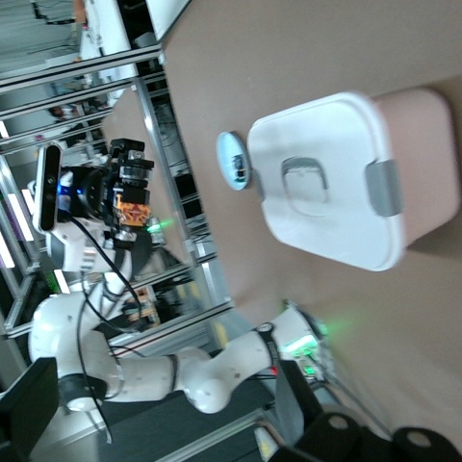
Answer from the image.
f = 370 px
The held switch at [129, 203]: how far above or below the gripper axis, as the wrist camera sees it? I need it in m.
Up: 0.060m
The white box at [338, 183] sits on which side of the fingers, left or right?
Right
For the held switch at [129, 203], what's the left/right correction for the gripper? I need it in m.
Left: 0.069m
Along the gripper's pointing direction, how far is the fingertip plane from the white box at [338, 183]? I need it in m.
0.355m
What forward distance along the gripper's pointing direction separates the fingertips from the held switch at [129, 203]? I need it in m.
0.315m
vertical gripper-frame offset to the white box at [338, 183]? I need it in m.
Up: 0.086m
